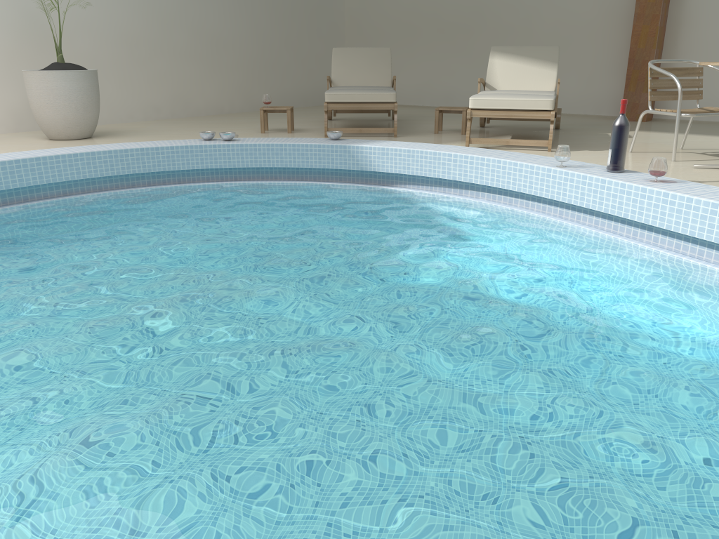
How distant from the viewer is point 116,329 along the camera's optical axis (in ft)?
8.09

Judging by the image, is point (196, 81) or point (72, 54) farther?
point (196, 81)

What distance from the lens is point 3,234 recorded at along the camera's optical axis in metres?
3.78

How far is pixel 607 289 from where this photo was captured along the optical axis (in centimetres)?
287

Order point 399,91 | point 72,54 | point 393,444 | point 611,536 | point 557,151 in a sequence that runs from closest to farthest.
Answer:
point 611,536 < point 393,444 < point 557,151 < point 72,54 < point 399,91

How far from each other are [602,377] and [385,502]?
974 millimetres

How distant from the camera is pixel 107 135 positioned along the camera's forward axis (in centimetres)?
636

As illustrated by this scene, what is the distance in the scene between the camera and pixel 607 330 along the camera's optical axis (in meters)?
2.44

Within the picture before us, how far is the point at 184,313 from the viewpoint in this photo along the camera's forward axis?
2.62 meters

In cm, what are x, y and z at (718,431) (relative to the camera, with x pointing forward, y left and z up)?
(179, -103, -47)

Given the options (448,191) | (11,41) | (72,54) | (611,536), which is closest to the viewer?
(611,536)

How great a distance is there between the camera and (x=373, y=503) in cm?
150

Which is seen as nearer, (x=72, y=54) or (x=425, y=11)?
(x=72, y=54)

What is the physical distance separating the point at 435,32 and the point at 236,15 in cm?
292

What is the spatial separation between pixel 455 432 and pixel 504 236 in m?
2.14

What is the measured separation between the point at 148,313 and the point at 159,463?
108 centimetres

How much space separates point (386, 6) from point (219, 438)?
9.23 metres

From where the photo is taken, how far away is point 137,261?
3283 millimetres

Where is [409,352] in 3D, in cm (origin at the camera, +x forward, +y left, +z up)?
(227, -18, -30)

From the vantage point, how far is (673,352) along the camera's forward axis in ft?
7.42

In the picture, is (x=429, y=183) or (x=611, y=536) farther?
(x=429, y=183)

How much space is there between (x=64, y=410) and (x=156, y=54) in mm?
6802

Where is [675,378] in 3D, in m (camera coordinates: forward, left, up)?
(2.08, -1.06, -0.36)
